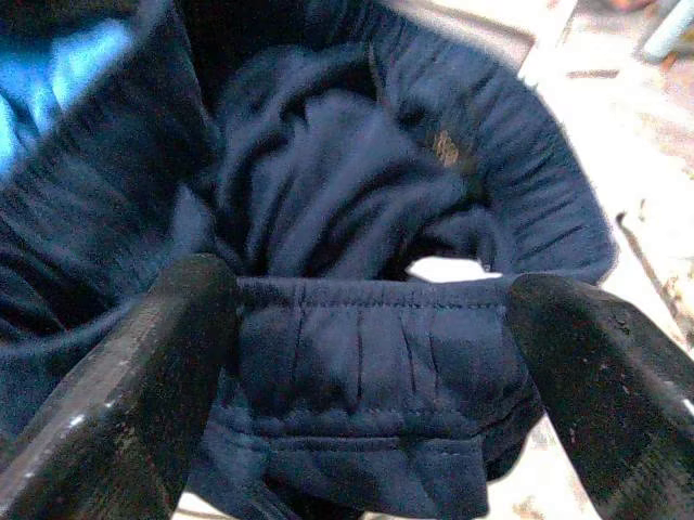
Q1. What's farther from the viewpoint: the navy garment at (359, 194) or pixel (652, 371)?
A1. The navy garment at (359, 194)

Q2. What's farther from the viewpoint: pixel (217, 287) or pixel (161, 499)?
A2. Pixel (217, 287)

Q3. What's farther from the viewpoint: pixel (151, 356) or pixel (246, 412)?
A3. Pixel (246, 412)

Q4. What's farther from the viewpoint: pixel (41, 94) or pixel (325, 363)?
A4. Pixel (41, 94)

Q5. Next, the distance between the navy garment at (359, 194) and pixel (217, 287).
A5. ~7.2 cm

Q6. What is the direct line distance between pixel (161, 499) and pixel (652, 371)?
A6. ~7.6 cm

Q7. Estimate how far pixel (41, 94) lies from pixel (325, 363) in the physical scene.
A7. ~16.5 cm

